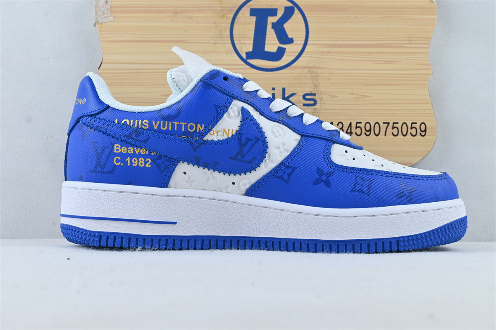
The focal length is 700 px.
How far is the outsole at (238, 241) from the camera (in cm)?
52.1
